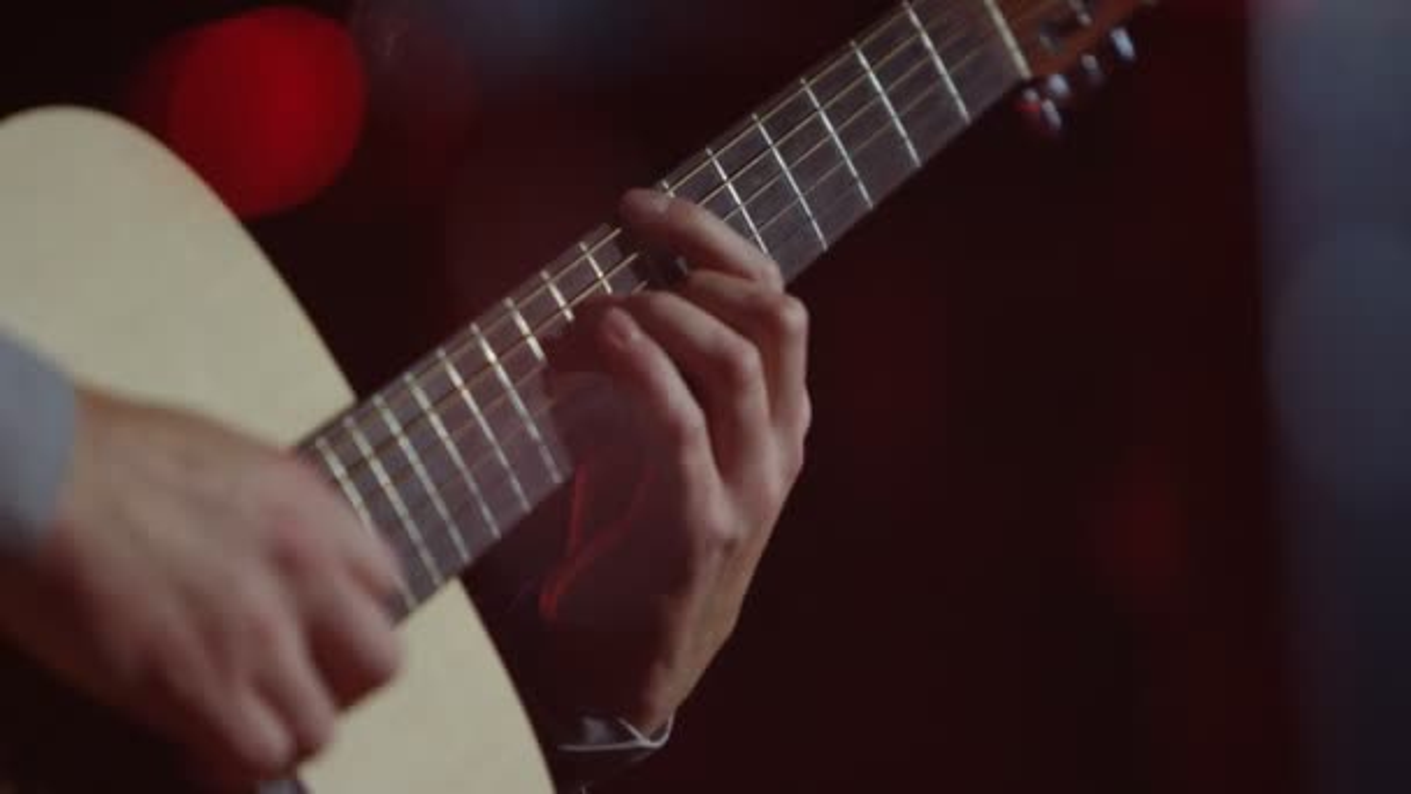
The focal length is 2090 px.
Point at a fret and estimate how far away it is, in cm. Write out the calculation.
Position in the image: (395, 502)
Edge pixels: (346, 416), (439, 583)
Apparent size = √((439 - 346)² + (583 - 416)²) = 191 px
Physical size ≈ 5.5 cm
Distance from the camera = focal length · physical size / apparent size = 2090 · 5.5 / 191 = 60.2 cm
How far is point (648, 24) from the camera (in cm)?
86.4
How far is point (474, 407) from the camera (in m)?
0.62
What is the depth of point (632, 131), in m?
0.84
